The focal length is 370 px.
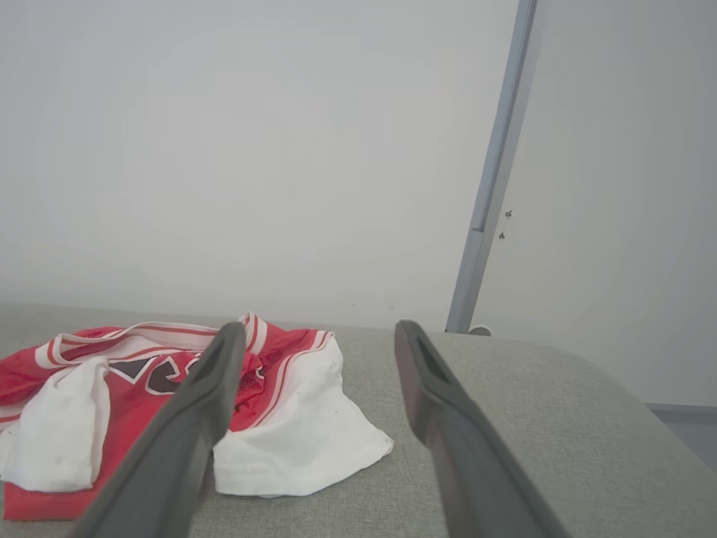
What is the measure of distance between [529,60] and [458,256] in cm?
31.0

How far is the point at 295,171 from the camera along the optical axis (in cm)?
56.9

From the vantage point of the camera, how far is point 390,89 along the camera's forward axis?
0.54 meters

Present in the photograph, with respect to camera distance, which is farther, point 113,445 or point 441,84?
point 441,84

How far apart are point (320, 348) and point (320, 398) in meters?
0.05

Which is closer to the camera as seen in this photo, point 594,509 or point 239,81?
point 594,509

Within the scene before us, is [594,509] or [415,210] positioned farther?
[415,210]

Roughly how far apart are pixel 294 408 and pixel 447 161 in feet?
1.51

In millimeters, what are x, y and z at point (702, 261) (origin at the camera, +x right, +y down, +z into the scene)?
(628, -14, 735)

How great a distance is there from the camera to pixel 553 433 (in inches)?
13.59

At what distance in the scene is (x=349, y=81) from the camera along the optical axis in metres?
0.53

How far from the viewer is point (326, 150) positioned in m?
0.56

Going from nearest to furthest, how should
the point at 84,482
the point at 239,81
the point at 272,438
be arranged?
1. the point at 84,482
2. the point at 272,438
3. the point at 239,81

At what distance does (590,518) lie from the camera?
26.8 centimetres

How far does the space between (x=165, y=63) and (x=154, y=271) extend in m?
0.33

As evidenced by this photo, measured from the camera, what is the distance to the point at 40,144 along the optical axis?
0.50m

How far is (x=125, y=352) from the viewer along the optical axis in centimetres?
26.4

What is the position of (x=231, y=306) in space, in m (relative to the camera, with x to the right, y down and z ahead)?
(-0.227, 0.067, 0.636)

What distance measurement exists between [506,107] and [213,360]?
0.63 meters

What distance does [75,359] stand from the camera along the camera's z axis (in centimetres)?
23.1

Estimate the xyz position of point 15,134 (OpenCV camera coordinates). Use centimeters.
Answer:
(-52.0, -20.5, 48.7)

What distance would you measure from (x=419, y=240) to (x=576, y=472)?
1.295 feet

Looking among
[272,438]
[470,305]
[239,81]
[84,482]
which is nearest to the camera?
[84,482]
